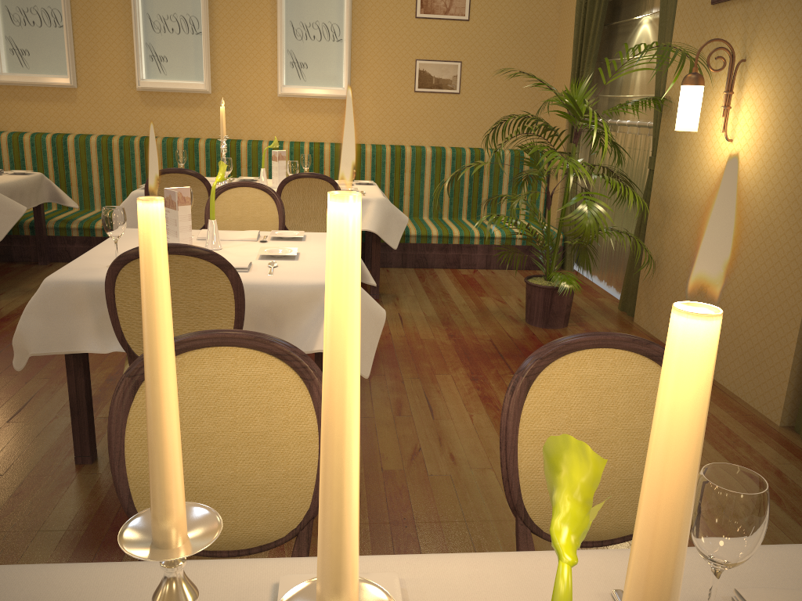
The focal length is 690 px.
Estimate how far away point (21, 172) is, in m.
5.429
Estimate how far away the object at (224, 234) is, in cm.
329.1
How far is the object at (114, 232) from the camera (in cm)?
263.1
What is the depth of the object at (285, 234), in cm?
335.0
